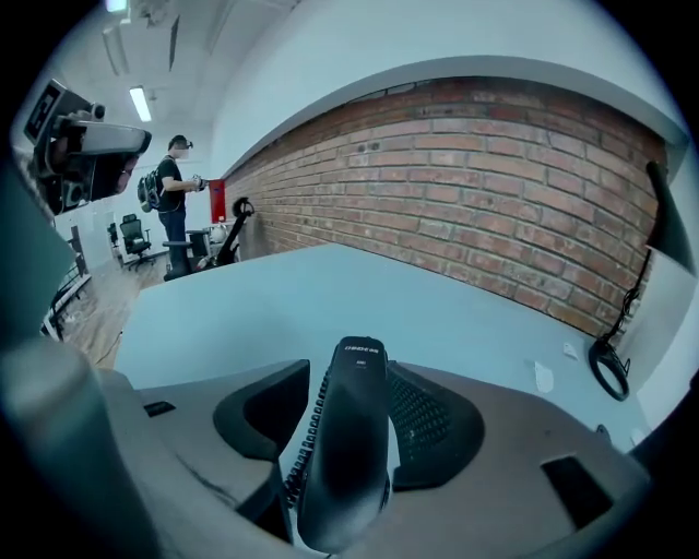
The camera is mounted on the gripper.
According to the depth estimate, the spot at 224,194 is 1.66 metres from the camera.
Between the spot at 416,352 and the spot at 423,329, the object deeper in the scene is the spot at 423,329.
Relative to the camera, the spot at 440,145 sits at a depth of 0.41 metres.
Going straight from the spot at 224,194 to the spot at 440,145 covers 2.30 metres.
